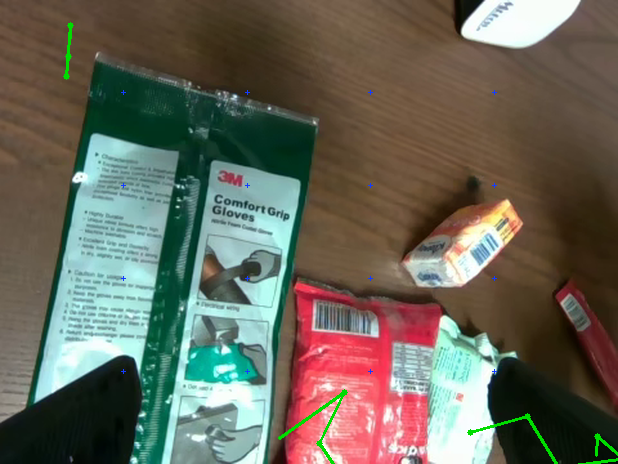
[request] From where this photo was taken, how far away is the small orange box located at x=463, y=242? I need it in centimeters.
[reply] 27.7 centimetres.
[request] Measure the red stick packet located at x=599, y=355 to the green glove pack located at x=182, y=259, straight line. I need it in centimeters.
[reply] 36.8 centimetres.
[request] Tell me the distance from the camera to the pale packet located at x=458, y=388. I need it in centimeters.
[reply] 29.3 centimetres.
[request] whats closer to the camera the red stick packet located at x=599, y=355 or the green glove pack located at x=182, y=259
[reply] The green glove pack.
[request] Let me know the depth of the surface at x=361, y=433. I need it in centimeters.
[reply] 25.9 centimetres.
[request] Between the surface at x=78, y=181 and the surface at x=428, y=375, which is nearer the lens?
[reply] The surface at x=78, y=181.
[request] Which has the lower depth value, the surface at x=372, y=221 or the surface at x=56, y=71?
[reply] The surface at x=56, y=71.
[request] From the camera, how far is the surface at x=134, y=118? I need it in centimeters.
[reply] 24.6 centimetres.
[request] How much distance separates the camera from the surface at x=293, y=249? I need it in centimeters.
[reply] 28.0 centimetres.
